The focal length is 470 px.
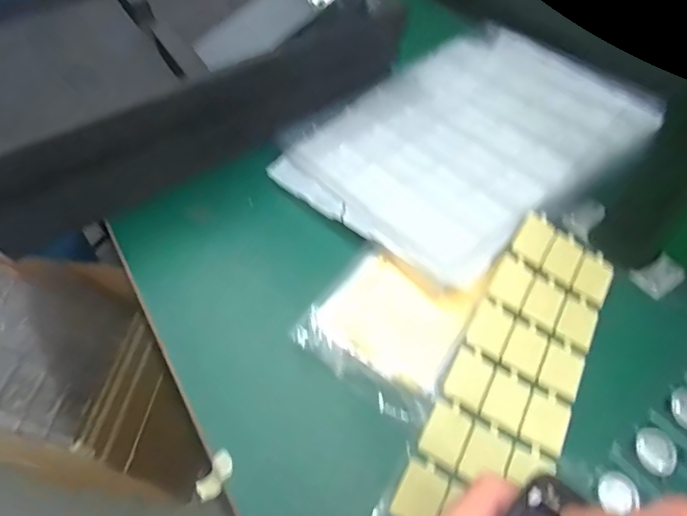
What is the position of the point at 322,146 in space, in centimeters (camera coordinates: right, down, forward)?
(-2.0, -10.7, 45.2)

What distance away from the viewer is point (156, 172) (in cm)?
44.7

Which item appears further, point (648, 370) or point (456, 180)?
point (456, 180)

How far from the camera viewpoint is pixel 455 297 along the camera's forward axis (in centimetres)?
35.8

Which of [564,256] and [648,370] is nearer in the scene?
[648,370]

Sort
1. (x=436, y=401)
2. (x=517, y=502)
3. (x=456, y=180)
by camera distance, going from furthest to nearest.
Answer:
(x=456, y=180) > (x=436, y=401) > (x=517, y=502)

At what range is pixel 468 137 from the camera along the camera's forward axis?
444mm

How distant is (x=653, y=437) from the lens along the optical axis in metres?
0.311

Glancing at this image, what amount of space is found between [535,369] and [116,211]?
0.393 m

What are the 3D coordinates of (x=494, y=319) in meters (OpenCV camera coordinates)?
(0.113, 0.046, 0.351)

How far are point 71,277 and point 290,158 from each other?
531 millimetres

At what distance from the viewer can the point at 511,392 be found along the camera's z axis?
1.087 feet

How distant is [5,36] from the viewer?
490 millimetres

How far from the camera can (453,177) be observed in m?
0.416

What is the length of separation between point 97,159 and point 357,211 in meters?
0.226

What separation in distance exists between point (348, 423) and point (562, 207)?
0.864 feet

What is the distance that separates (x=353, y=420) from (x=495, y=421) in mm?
97

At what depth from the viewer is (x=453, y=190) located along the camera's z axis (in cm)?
40.5

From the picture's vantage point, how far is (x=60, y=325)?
76.7cm

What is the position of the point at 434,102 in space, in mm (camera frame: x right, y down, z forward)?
(92, -158, 479)

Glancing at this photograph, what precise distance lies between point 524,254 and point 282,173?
22.5 cm

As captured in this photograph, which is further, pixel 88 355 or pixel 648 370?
pixel 88 355

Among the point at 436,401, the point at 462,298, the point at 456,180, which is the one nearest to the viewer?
the point at 436,401
